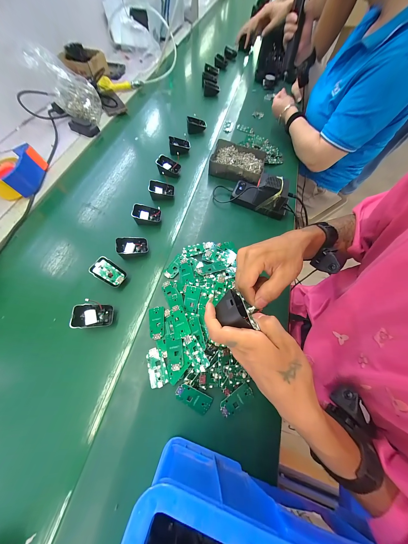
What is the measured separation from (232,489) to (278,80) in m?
1.333

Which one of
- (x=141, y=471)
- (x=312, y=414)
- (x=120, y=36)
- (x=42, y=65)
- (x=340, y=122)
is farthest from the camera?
(x=120, y=36)

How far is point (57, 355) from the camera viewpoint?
0.420m

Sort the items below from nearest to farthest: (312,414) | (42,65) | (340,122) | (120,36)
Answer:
1. (312,414)
2. (340,122)
3. (42,65)
4. (120,36)

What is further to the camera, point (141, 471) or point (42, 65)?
point (42, 65)

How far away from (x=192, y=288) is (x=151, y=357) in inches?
5.87

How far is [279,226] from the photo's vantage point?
0.510 m

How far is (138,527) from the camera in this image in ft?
0.513

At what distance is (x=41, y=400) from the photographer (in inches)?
14.55

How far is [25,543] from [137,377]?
234mm

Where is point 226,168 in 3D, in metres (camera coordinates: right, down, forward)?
(0.067, -0.302, 0.525)

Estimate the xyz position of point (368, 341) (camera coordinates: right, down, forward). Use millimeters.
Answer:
(226, 95, 246)

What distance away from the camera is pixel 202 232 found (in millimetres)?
472

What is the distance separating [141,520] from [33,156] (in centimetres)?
76.3

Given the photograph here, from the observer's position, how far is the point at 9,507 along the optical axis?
0.270 m

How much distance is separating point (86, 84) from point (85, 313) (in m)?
0.838

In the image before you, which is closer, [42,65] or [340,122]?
[340,122]

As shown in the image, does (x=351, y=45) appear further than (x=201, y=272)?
Yes

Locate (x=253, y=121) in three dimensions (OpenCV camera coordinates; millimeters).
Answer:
(195, -591, 705)

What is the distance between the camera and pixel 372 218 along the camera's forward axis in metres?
0.272

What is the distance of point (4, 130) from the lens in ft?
2.100

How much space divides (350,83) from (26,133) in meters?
1.061

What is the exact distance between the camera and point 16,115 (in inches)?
24.46
